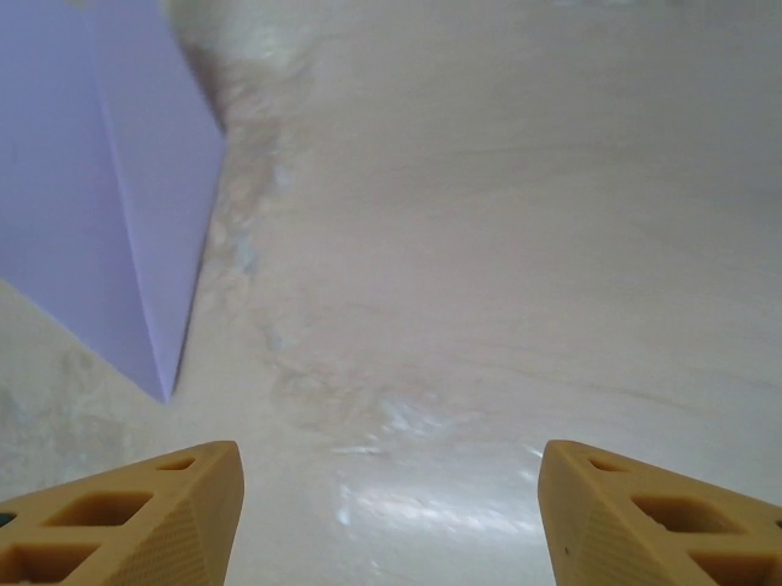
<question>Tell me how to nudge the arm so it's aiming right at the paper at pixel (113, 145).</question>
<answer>122mm to the left and 35mm up should do it.</answer>
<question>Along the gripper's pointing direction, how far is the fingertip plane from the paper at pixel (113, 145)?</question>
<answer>144mm along the approach axis.</answer>
